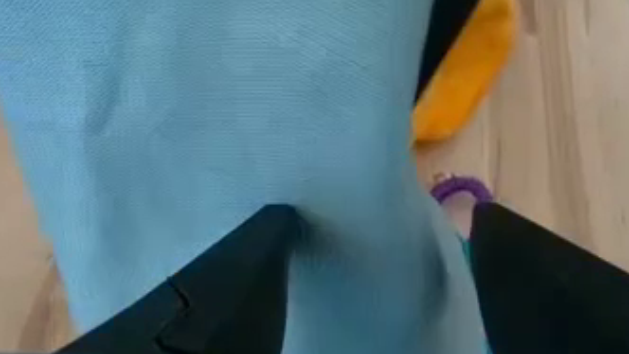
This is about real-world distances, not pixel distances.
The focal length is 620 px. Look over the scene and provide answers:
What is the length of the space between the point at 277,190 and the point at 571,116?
377 mm

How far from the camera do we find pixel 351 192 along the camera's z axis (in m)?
0.107

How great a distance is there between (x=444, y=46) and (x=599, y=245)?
0.337 m

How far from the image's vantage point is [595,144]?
1.402 ft

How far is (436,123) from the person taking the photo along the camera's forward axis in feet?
1.278

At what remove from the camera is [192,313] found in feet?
0.226

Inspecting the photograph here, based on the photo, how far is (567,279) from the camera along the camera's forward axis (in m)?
0.077

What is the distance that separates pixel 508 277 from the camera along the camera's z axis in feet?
0.302

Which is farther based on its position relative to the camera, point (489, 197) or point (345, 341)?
point (489, 197)

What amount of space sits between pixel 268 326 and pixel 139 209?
0.143 feet

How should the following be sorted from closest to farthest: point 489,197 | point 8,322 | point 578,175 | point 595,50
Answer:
point 8,322, point 489,197, point 578,175, point 595,50

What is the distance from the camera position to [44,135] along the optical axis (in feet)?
0.360

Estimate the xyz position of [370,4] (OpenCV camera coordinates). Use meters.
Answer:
(0.009, -0.027, 0.096)

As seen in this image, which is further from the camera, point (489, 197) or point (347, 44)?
point (489, 197)

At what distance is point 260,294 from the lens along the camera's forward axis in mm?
80

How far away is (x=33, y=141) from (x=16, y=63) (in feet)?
0.048

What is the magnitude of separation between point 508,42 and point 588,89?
0.074m

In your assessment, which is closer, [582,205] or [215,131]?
[215,131]

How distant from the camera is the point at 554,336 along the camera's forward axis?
0.260ft

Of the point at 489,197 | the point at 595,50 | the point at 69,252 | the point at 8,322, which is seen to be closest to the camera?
the point at 69,252

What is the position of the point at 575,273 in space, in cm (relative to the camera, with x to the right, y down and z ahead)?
(3.3, 1.2, 7.8)

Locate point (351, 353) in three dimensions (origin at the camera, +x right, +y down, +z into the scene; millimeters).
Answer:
(7, 35, 126)

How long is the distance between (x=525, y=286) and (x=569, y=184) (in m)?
0.352
